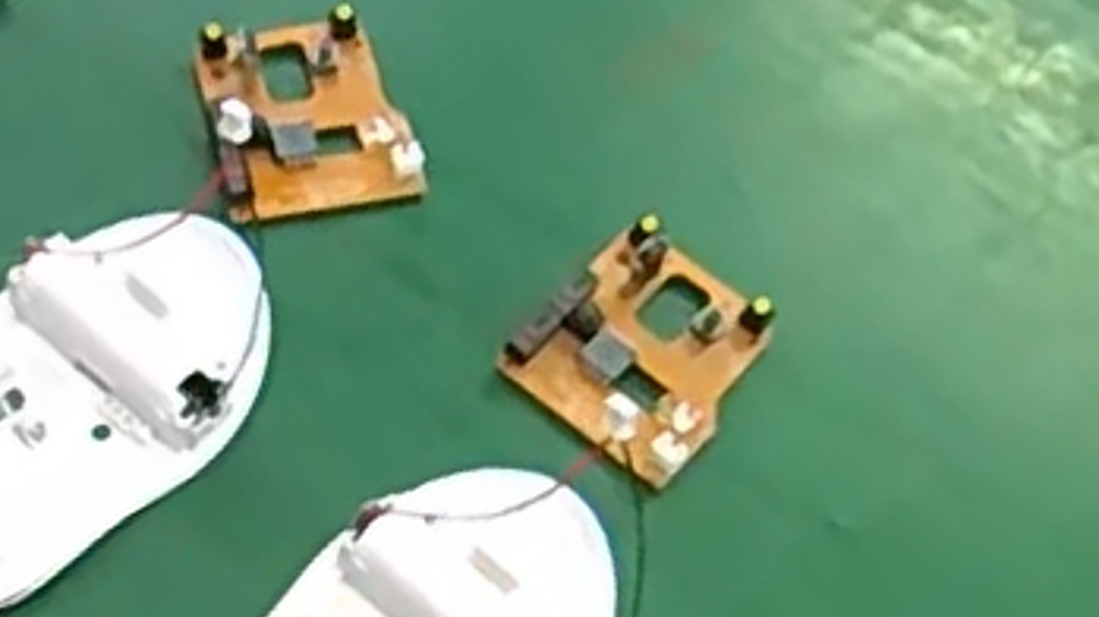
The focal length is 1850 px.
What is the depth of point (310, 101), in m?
0.418
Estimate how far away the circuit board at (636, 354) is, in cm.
40.0
